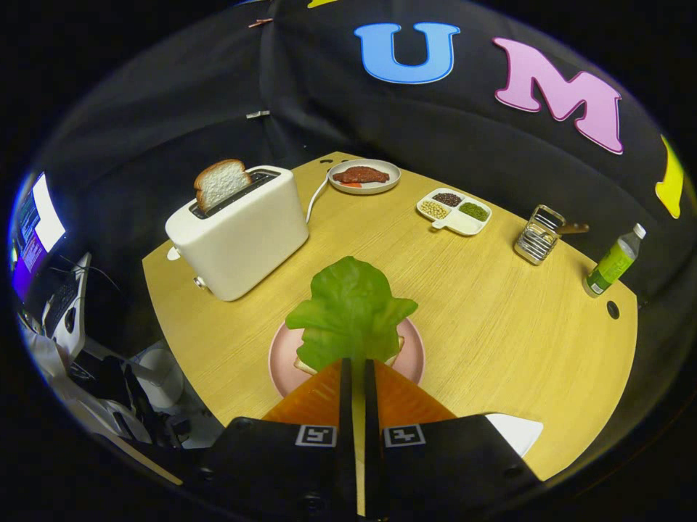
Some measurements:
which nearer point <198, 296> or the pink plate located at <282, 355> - The pink plate located at <282, 355>.
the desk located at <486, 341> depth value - 28.5 centimetres.
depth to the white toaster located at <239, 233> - 30.5 centimetres.
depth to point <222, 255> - 29.6 centimetres.
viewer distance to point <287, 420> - 7.4 centimetres.
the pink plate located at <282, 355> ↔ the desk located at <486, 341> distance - 28.6 centimetres.
